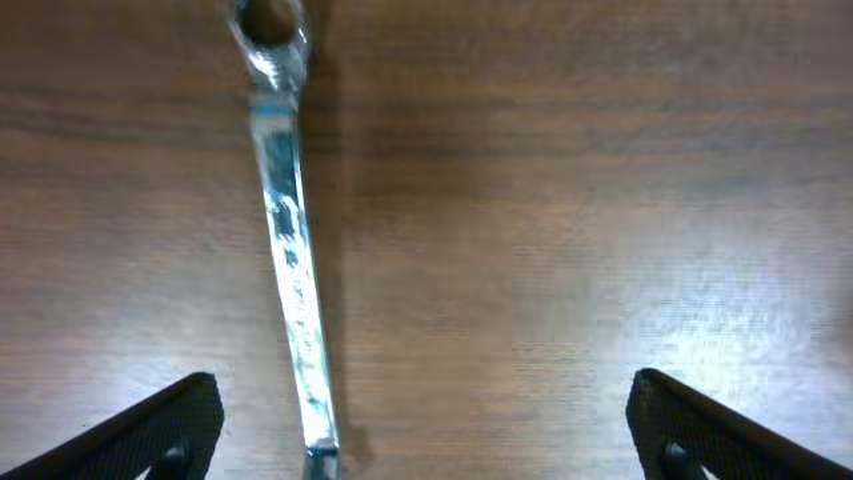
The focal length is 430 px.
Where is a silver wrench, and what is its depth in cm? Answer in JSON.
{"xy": [276, 59], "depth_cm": 10.5}
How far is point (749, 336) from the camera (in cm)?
14.2
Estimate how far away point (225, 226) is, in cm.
12.4
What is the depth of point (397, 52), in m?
0.110
